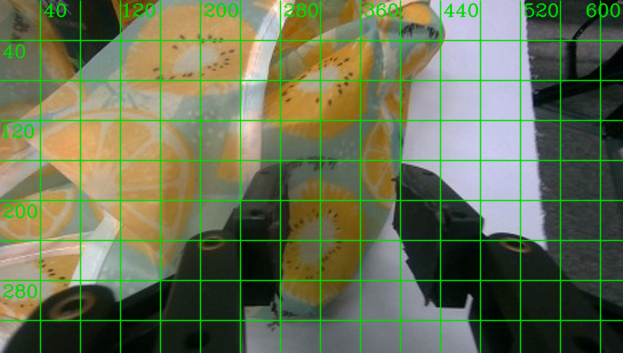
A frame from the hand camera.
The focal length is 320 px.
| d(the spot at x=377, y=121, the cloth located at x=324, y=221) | 1.8 inches. |
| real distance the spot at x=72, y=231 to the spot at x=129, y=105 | 2.1 inches. |
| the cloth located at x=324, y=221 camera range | 4.9 inches. |
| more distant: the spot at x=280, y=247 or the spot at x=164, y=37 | The spot at x=164, y=37. |
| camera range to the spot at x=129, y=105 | 3.6 inches. |
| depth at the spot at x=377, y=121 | 5.1 inches. |
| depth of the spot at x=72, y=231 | 4.3 inches. |
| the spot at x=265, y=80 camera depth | 4.2 inches. |
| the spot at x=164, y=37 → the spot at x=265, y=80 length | 1.6 inches. |
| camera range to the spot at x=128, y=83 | 4.3 inches. |
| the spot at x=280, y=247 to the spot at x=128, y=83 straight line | 3.1 inches. |
